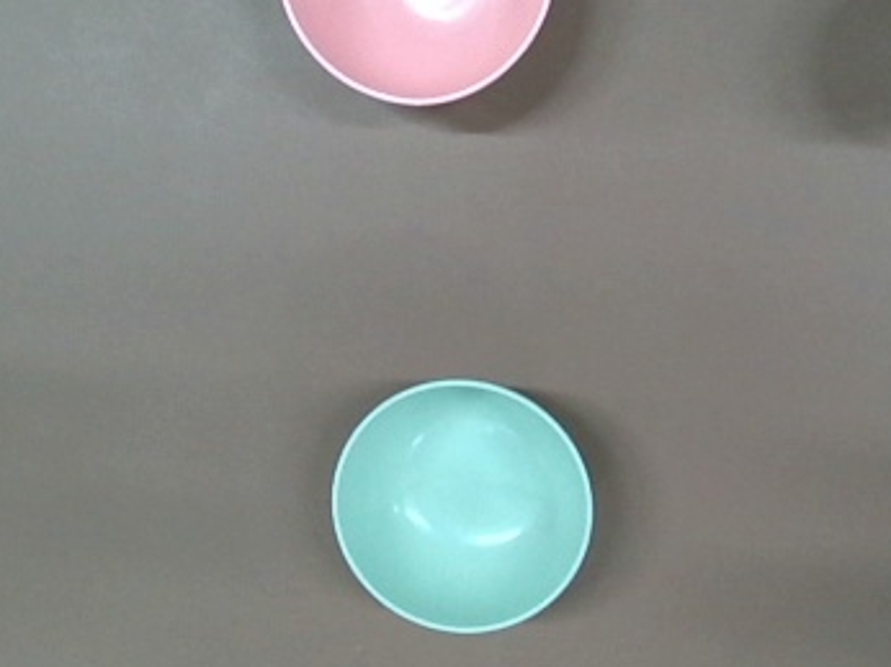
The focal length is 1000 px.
In this image, the depth of the green bowl is roughly 56.3 cm.
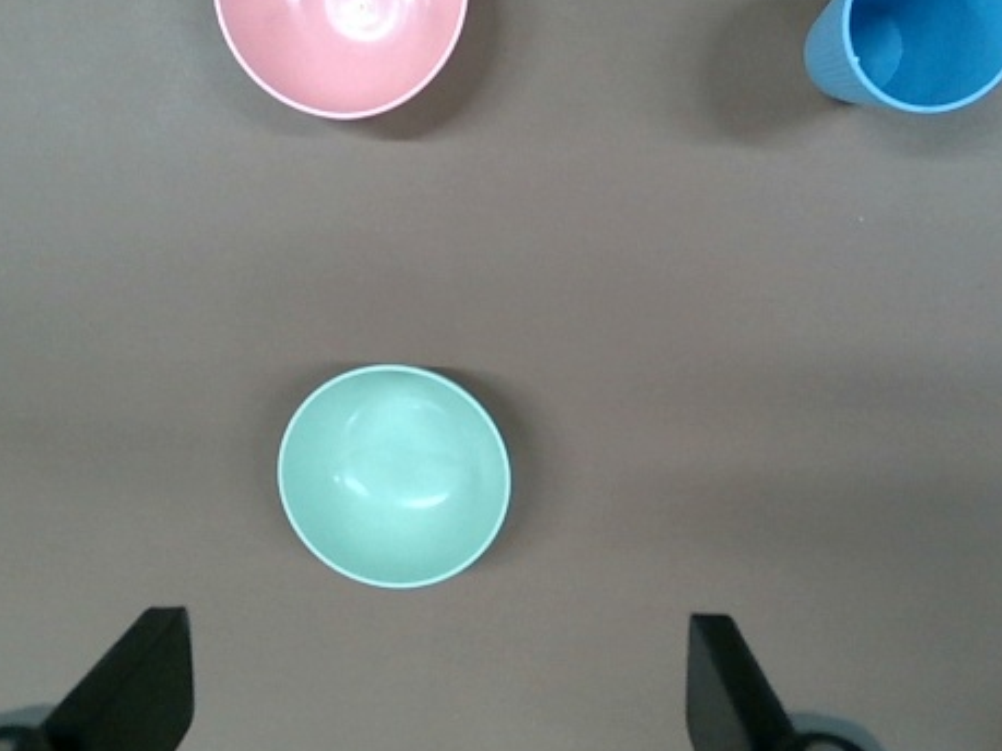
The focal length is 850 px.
In this image, the depth of the green bowl is roughly 53.6 cm.
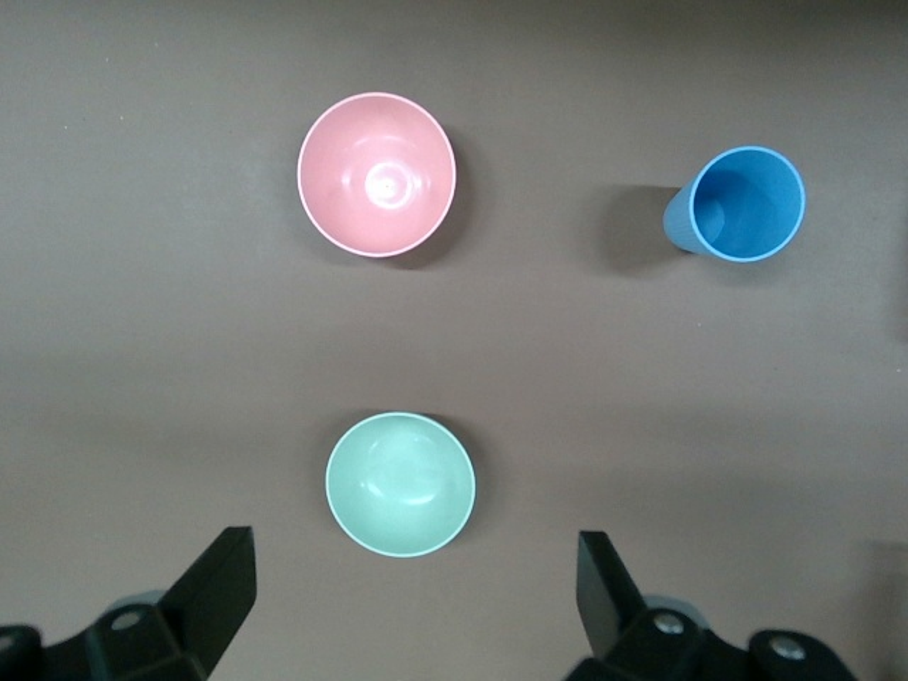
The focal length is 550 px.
In this image, the depth of the green bowl is roughly 54.1 cm.
